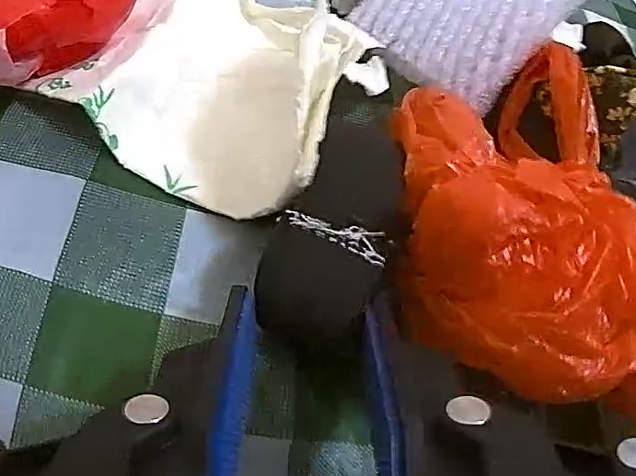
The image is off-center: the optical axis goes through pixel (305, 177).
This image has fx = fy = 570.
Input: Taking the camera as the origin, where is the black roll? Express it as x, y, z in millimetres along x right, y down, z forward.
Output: 4, 21, 119
